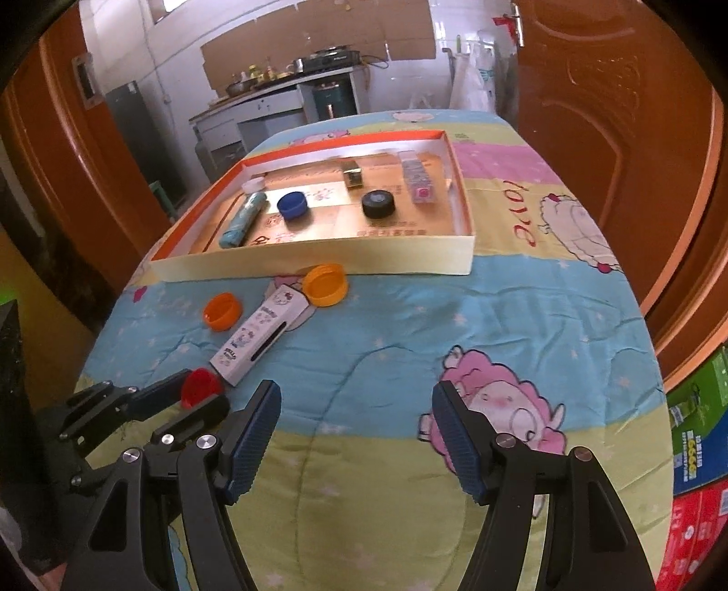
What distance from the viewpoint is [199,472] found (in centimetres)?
5.8

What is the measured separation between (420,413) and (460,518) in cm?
5.8

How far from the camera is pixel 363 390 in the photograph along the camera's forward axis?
14.6 cm

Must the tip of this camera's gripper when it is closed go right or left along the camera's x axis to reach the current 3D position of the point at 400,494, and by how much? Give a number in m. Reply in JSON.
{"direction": "right", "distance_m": 0.018}

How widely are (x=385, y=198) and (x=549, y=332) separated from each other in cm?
16.9

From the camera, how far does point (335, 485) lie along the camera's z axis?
117 millimetres

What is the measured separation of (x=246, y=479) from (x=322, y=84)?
1.90m

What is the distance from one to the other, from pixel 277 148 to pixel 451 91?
1.74m

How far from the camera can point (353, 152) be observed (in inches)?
13.03

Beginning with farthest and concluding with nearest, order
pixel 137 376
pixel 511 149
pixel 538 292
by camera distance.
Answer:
1. pixel 511 149
2. pixel 137 376
3. pixel 538 292

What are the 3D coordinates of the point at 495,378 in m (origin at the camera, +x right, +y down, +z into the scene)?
(0.072, 0.036, 0.134)

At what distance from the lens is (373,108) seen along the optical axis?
5.323ft

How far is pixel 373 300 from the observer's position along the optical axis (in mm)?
182

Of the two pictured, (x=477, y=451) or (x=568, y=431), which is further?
(x=568, y=431)

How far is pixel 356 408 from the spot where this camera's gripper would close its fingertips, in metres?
0.02

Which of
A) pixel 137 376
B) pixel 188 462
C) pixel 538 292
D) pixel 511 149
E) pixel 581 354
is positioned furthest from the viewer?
pixel 511 149

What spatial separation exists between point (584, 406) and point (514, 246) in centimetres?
12.9

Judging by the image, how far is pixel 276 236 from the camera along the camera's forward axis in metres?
0.25

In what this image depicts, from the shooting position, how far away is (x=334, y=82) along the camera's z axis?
128.3 cm

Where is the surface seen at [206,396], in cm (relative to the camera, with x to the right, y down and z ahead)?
(-9.7, 5.4, 15.3)

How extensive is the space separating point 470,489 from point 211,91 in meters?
2.77

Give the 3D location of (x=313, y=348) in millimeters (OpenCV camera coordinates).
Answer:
(-28, 22, 169)

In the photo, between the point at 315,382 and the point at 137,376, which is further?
the point at 137,376

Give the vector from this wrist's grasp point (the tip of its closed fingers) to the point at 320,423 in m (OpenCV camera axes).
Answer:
(-0.021, 0.023, 0.010)

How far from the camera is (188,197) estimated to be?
89.98 inches

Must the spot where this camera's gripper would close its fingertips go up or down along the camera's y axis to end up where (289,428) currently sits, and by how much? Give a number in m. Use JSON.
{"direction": "down", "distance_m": 0.027}
